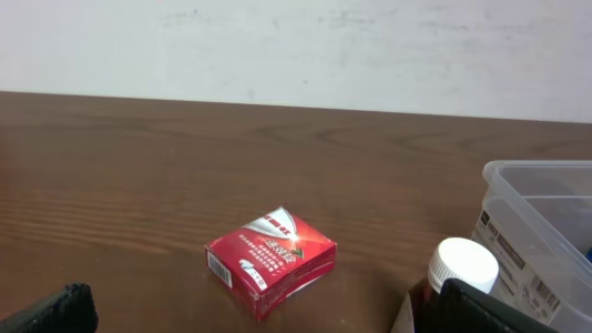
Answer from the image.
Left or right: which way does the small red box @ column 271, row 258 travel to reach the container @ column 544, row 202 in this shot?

right

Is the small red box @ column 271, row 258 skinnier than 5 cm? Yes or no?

no

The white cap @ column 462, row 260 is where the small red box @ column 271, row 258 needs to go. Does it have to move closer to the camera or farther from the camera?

closer

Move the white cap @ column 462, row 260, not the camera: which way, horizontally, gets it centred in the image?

left

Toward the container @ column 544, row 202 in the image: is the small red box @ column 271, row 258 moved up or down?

up

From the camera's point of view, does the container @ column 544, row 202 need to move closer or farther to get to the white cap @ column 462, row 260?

closer

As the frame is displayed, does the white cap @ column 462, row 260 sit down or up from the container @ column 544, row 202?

down

